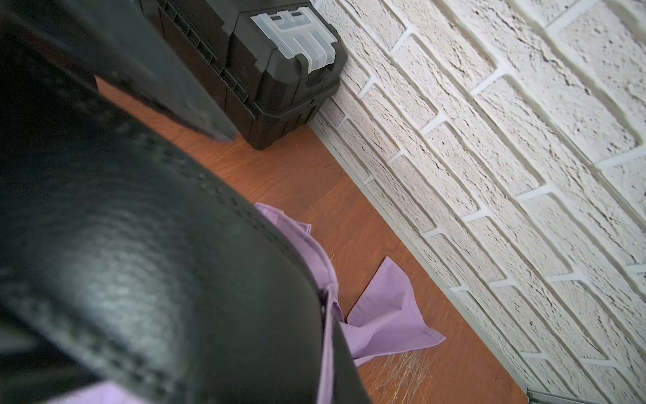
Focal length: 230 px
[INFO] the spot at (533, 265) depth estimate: 39 cm
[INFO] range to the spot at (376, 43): 38 cm
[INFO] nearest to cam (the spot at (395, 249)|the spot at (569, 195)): the spot at (569, 195)
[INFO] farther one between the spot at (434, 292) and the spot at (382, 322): the spot at (434, 292)
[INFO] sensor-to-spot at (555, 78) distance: 27 cm
